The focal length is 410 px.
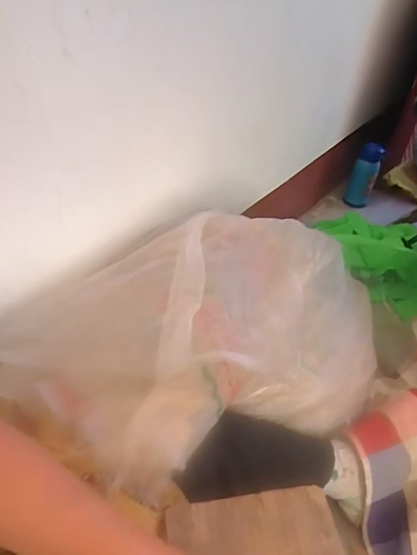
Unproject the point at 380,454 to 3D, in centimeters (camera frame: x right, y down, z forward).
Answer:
(26.3, 27.1, 63.2)

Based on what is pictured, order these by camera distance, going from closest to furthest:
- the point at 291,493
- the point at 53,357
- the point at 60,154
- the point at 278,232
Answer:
1. the point at 291,493
2. the point at 53,357
3. the point at 60,154
4. the point at 278,232

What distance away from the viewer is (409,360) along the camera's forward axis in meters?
0.822

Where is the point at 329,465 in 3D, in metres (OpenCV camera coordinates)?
(0.175, 0.272, 0.597)

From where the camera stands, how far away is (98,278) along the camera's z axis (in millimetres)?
550

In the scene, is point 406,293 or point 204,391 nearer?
point 204,391

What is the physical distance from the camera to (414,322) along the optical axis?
0.861 metres

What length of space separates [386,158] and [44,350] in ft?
3.934

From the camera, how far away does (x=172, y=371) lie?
437 mm

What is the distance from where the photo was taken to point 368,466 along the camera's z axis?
60.9 cm

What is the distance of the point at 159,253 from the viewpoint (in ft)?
1.898

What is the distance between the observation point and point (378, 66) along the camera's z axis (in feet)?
4.230

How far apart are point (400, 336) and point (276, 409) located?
42.5 centimetres

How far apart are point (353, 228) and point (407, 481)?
2.016ft

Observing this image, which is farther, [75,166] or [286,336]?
[75,166]

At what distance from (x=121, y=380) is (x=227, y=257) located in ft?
0.729

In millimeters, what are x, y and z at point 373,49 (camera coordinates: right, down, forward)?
(484, -670, 1215)

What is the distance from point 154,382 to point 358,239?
2.483ft

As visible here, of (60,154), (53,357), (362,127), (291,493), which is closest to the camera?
(291,493)

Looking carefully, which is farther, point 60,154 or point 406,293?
point 406,293

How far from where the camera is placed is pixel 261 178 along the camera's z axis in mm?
952

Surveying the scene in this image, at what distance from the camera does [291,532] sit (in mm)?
386

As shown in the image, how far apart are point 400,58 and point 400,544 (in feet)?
4.445
